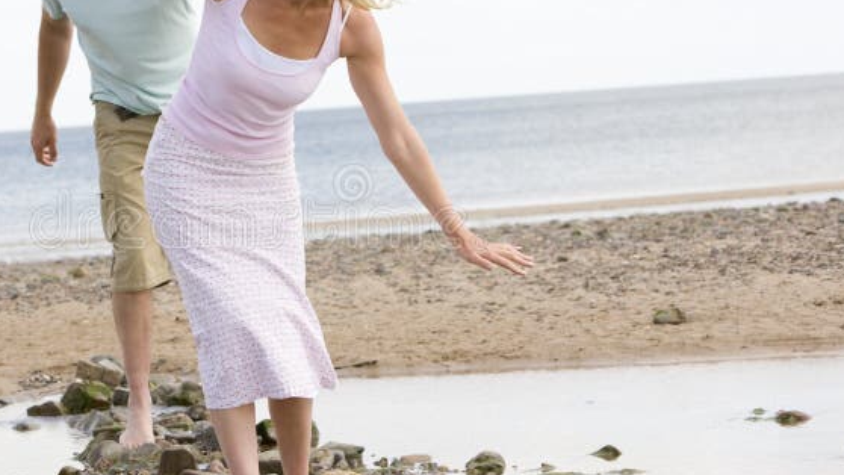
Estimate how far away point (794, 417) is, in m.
6.117
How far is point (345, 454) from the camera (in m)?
6.035
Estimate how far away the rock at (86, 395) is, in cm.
768.4
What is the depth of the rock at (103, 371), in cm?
818.8
